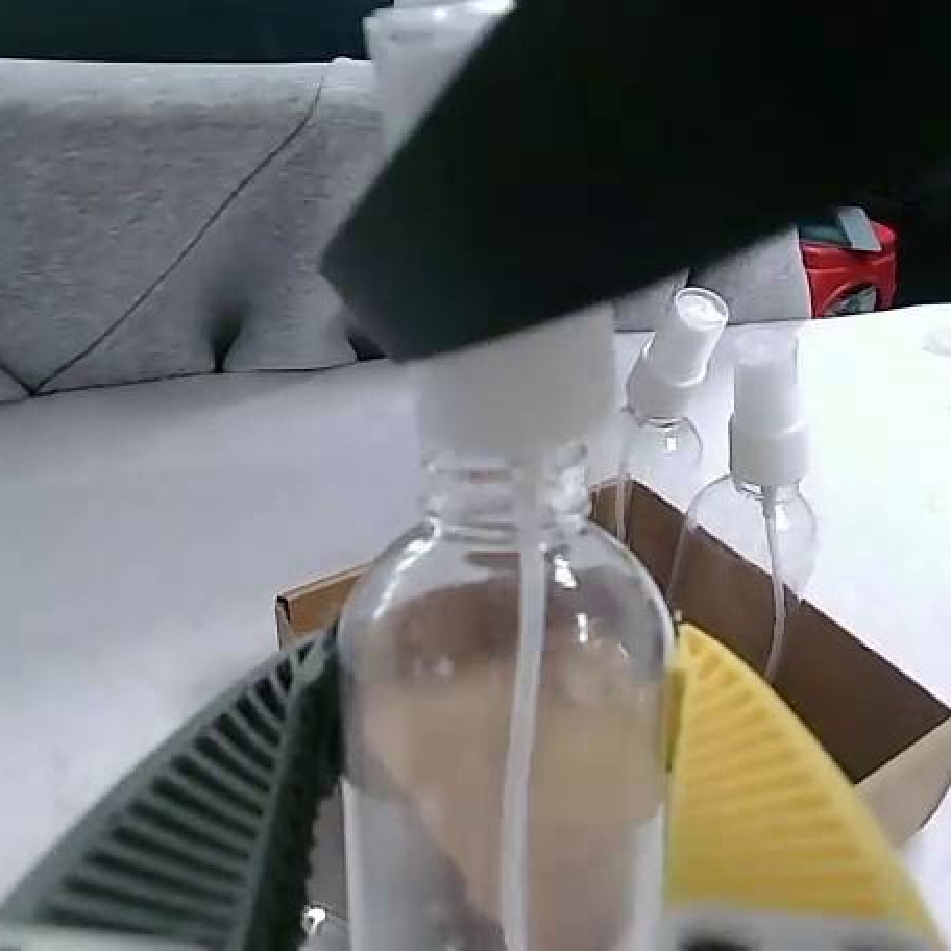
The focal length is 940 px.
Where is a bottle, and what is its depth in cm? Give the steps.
Position in the image: (753, 511)
Edges: (709, 485), (815, 517)
Span in pixels = √((815 - 709)² + (517 - 485)²) = 111 px
Real span ≈ 3.2 cm
Distance from the camera = focal length · real span / span in pixels = 940 · 3.2 / 111 = 27.1 cm
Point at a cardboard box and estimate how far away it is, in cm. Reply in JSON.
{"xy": [822, 674], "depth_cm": 31.1}
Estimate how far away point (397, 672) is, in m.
0.110
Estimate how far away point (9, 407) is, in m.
0.485
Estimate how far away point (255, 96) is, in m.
0.331
